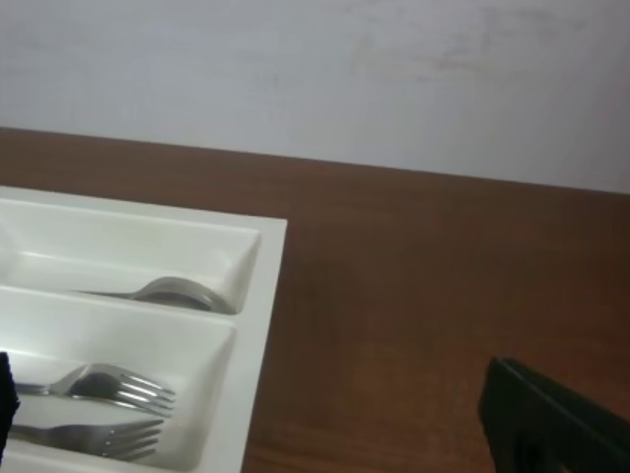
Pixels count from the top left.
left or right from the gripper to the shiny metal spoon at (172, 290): Left
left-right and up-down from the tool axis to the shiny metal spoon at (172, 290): Left: 55 millimeters, then down: 145 millimeters
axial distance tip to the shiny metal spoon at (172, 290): 235 millimeters
